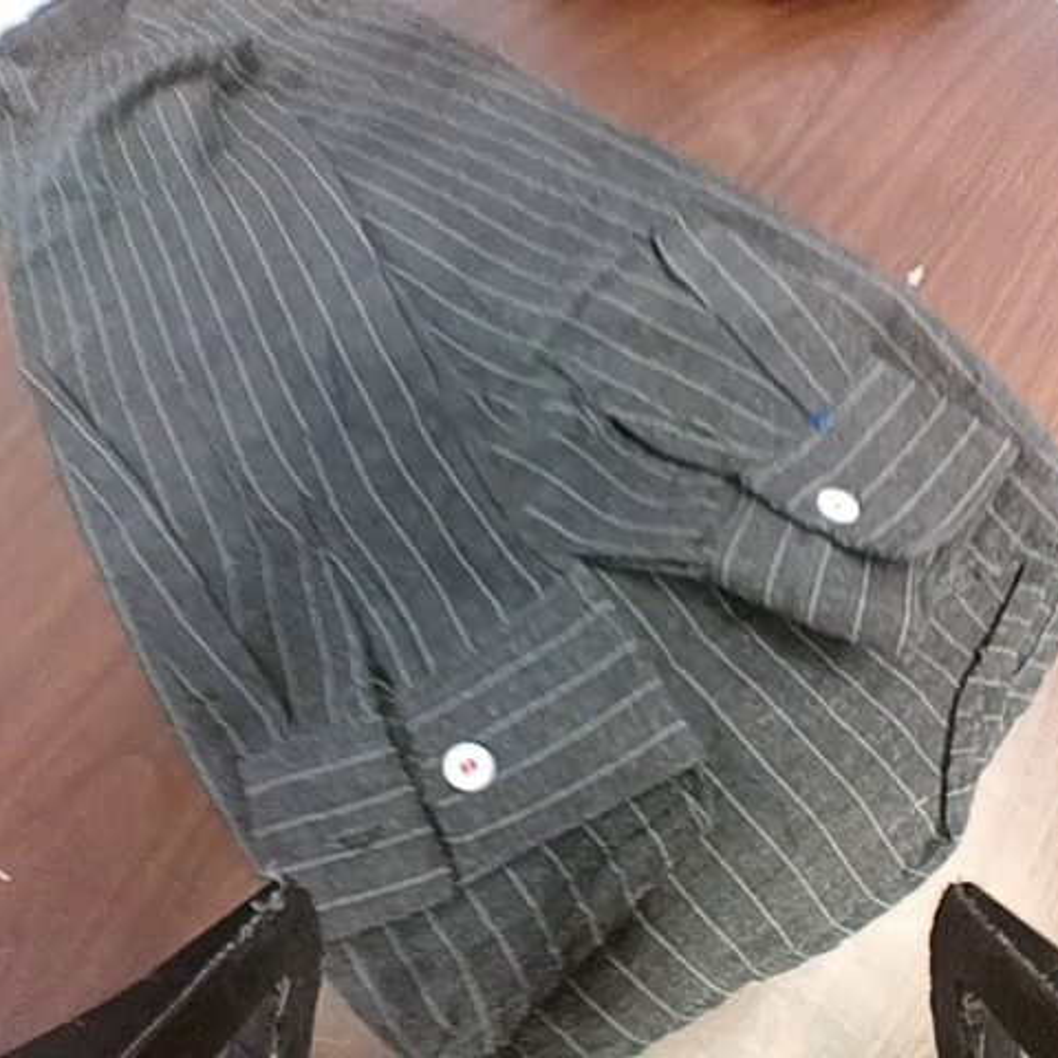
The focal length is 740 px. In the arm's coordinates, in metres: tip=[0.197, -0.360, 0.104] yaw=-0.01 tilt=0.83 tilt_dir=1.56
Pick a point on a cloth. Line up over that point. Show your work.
Cloth: at (472, 430)
Spot straight below the gripper: (620, 901)
Error right in the picture ~ -0.042 m
Error up in the picture ~ 0.123 m
Picture right, in the arm's axes = (cos(yaw), sin(yaw)) = (cos(-0.01), sin(-0.01)) = (1.000, -0.010)
Picture up, in the arm's axes = (-sin(yaw), cos(yaw)) = (0.010, 1.000)
Move = error right * picture right + error up * picture up = -0.042 * (1.000, -0.010) + 0.123 * (0.010, 1.000) = (-0.041, 0.123) m
New position = tip + move = (0.197, -0.360) + (-0.041, 0.123) = (0.156, -0.237) m
Distance to move = sqrt((-0.041)**2 + 0.123**2) = 0.130 m
Lined up already (within 0.02 m)? 0.130 >= 0.02, so no
